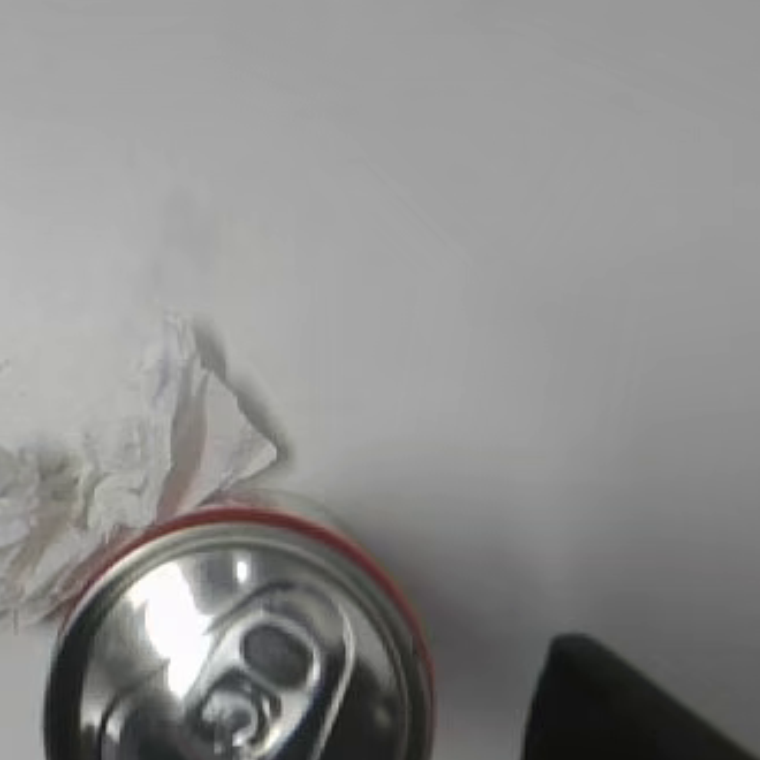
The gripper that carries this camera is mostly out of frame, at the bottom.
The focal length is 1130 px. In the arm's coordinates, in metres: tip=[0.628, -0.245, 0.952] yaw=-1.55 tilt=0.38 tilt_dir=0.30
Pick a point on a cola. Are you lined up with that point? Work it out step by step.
Cola: pixel (242, 712)
Where the gripper would land: (230, 674)
Gap right in the picture ≈ 0.002 m
Gap up in the picture ≈ -0.006 m
Picture right, in the arm's axes = (cos(yaw), sin(yaw)) = (cos(-1.55), sin(-1.55)) = (0.021, -1.000)
Picture up, in the arm's axes = (-sin(yaw), cos(yaw)) = (1.000, 0.021)
Move = gap right × picture right + gap up × picture up = 0.002 × (0.021, -1.000) + (-0.006) × (1.000, 0.021) = (-0.006, -0.002) m
Target = tip + move = (0.628, -0.245) + (-0.006, -0.002) = (0.622, -0.247) m
Length of the move = √((-0.006)² + (-0.002)²) = 0.006 m
Lined up (within 0.02 m)? 0.006 < 0.02, so yes
